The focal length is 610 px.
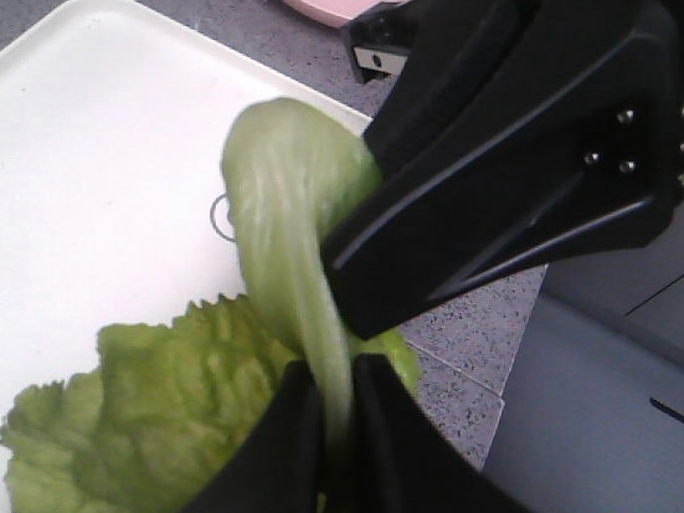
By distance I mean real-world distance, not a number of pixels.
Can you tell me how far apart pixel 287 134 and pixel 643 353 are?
1.41 m

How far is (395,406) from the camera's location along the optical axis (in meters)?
0.10

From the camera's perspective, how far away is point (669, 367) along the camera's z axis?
1.33 metres

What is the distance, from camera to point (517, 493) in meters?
1.14

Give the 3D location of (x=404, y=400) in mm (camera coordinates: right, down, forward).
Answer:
(10, 23, 97)

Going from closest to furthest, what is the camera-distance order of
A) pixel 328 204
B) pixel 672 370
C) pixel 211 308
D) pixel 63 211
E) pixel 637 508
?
pixel 328 204 → pixel 211 308 → pixel 63 211 → pixel 637 508 → pixel 672 370

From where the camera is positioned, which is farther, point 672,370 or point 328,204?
point 672,370

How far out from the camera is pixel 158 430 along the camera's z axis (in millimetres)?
118

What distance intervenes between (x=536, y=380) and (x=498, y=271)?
1217 millimetres

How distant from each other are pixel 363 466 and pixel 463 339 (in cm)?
25.9

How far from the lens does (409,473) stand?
77 millimetres

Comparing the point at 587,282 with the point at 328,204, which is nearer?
the point at 328,204

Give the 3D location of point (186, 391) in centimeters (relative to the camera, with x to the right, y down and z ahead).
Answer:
(-3.1, 2.7, 12.1)

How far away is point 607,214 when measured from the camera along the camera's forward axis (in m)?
0.13

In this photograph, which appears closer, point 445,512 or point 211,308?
point 445,512

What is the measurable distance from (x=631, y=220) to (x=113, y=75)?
1.121 ft

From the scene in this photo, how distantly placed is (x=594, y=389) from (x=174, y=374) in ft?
4.25

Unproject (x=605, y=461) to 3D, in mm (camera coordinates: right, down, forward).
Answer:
(503, 392, 1201)

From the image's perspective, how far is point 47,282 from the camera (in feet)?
1.00

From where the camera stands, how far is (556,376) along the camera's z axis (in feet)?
4.17

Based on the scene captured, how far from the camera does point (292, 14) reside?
45.3cm

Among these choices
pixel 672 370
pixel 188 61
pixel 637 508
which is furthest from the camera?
pixel 672 370
